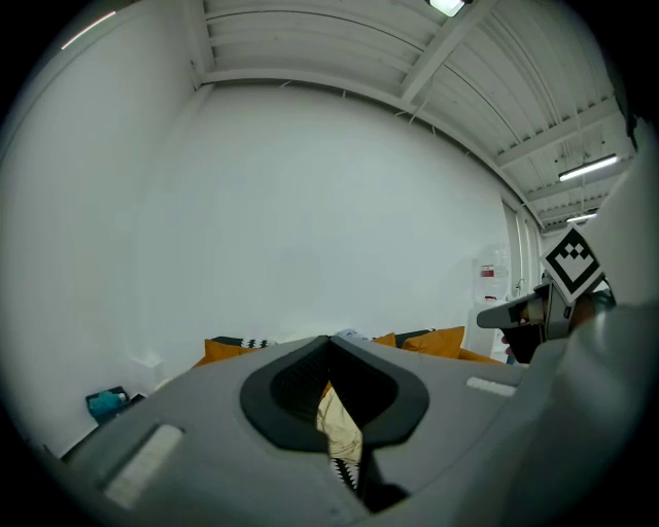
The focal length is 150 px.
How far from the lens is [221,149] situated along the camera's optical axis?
815 millimetres

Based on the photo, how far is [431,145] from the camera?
1.265 m

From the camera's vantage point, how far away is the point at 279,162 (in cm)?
89.6

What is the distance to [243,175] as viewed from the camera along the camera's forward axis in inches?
32.98

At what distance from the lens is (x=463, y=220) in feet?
4.065

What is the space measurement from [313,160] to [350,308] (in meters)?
0.999

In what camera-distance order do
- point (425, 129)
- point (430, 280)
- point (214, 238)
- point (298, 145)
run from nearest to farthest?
point (214, 238)
point (298, 145)
point (430, 280)
point (425, 129)

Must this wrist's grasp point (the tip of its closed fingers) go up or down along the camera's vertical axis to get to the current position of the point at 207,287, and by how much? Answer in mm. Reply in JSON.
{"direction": "down", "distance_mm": 96}

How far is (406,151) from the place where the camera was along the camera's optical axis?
1152mm

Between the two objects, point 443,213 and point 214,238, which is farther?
point 443,213

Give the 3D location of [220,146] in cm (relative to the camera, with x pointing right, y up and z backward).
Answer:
(-75.0, 80.1, -81.3)

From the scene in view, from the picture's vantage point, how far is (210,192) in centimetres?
78.3

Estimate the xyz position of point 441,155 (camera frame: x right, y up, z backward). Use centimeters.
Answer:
(122.2, 114.3, -128.0)

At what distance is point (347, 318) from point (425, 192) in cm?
119.6

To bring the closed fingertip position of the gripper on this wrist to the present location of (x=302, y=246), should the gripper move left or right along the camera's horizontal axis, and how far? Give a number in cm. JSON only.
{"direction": "left", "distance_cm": 15.7}

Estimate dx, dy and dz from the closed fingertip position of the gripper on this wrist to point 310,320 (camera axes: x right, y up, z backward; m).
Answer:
(-0.110, -0.285, -0.739)

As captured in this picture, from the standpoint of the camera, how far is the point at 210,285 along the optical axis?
0.748 metres

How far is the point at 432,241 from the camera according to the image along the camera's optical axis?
1.103 meters

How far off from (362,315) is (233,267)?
81.1 centimetres

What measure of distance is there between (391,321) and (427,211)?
917 millimetres

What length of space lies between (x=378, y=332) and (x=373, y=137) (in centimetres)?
152.1

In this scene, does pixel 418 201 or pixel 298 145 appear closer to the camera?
pixel 298 145

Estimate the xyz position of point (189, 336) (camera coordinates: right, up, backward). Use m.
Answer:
(-0.818, -0.444, -0.689)

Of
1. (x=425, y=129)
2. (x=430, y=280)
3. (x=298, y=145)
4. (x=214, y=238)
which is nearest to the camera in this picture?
(x=214, y=238)

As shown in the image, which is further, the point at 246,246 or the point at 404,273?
the point at 404,273

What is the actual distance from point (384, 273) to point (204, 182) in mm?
1306

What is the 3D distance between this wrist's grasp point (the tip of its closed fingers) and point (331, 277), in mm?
791
